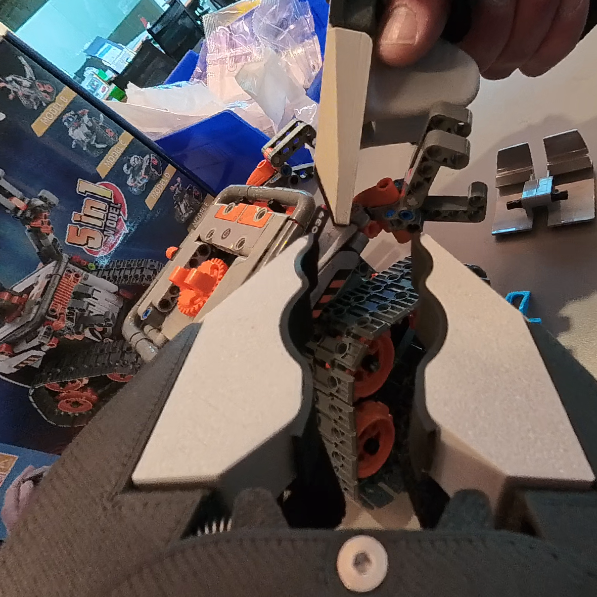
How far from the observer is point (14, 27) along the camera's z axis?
550.5cm

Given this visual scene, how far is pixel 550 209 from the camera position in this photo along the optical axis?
0.694 feet

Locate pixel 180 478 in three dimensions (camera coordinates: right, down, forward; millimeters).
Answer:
(-17, 27, 68)

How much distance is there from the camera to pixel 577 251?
0.634ft

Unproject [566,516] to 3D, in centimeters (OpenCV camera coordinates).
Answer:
(3.8, 3.1, 5.3)

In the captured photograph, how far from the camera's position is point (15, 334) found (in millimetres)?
333

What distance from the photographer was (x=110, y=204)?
36.6cm

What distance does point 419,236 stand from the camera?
129 mm

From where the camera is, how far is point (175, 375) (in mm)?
86

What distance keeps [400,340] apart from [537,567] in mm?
133

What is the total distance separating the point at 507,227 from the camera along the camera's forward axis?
224mm

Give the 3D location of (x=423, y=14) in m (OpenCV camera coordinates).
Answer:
(0.043, -0.095, 0.125)

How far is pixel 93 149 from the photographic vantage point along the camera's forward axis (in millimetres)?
359
